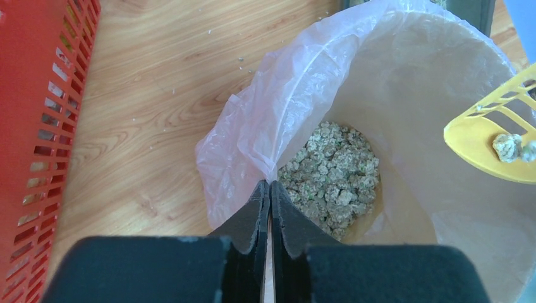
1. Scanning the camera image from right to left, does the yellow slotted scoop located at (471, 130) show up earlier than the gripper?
yes
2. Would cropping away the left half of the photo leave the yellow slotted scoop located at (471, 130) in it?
yes
